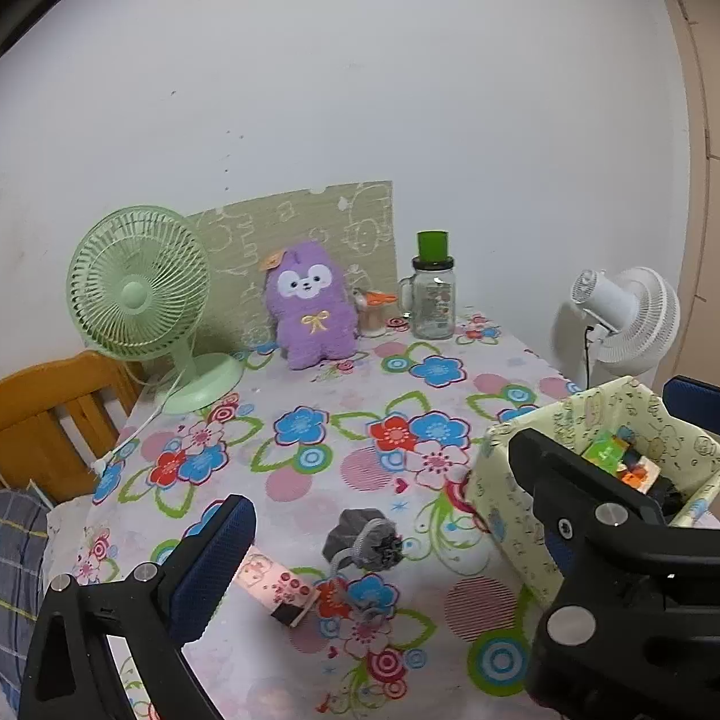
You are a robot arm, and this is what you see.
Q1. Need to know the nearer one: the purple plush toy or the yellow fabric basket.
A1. yellow fabric basket

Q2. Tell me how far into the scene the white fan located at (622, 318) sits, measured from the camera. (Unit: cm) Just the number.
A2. 67.8

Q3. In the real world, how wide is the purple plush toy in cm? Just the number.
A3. 13.6

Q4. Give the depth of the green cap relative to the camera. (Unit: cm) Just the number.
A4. 52.8

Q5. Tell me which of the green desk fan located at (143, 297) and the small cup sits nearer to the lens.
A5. green desk fan

